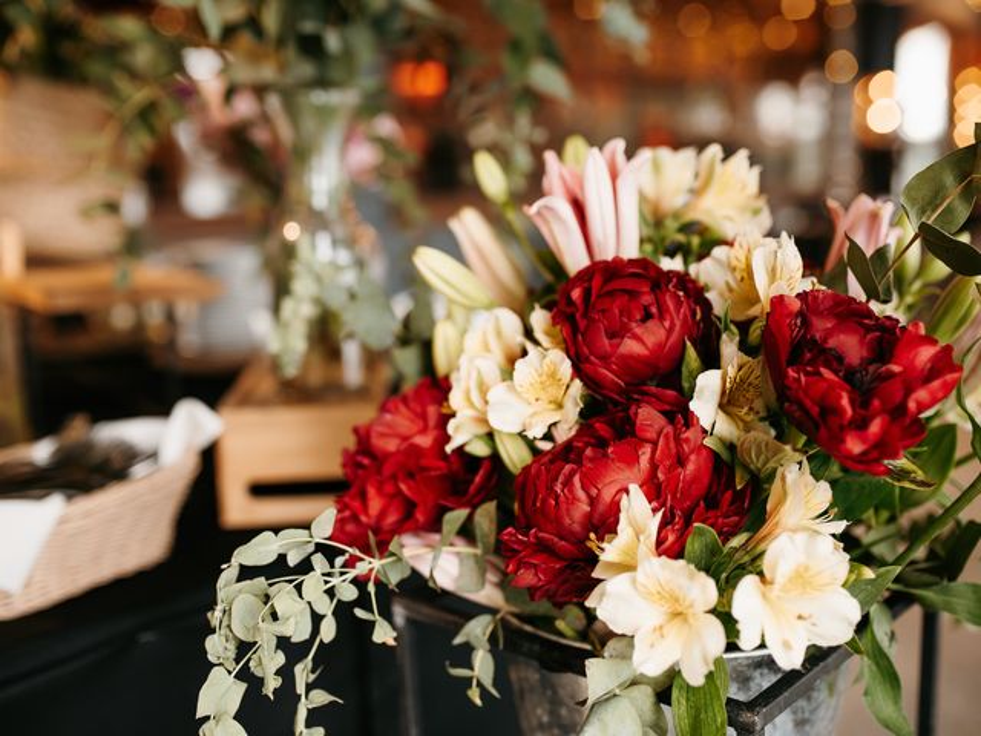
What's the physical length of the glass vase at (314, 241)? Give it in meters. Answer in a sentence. The true length of the glass vase at (314, 241), not its pixel size, is 0.258 meters.
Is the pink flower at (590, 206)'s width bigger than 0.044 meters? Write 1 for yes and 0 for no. 1
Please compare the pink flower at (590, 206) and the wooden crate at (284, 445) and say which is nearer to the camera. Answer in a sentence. Of the pink flower at (590, 206) and the wooden crate at (284, 445), the shallower in depth is the pink flower.
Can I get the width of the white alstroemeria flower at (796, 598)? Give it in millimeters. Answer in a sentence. For the white alstroemeria flower at (796, 598), the width is 56 millimeters.
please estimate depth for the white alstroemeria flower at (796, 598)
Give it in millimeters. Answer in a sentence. The white alstroemeria flower at (796, 598) sits 647 millimeters from the camera.
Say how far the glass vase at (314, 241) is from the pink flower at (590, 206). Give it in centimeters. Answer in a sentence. The pink flower at (590, 206) lies at a distance from the glass vase at (314, 241) of about 49.1 centimeters.
